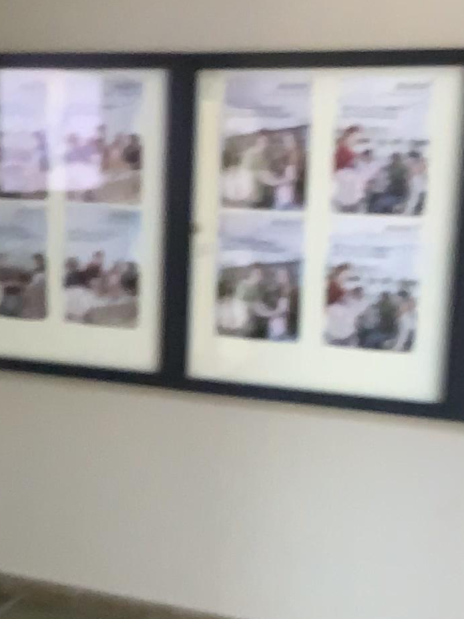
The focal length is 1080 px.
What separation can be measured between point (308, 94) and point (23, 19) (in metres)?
1.07

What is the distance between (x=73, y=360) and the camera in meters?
3.85

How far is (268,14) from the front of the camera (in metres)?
3.49

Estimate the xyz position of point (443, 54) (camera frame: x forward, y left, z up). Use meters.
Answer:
(3.31, -0.64, 0.77)

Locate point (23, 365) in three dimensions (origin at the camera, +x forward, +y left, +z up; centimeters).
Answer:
(392, 77, -21)

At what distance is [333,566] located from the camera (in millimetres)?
3630

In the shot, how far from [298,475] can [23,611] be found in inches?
44.6

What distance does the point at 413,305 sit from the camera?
3449 millimetres

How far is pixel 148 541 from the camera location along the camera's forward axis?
3847 mm

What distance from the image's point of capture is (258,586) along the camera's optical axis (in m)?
3.73

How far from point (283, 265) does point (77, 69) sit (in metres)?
0.98

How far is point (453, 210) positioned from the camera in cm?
337

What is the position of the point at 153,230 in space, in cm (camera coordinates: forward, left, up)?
(370, 27, 27)

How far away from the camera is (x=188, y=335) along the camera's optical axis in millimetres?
3693

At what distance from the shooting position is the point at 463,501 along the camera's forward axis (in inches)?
136
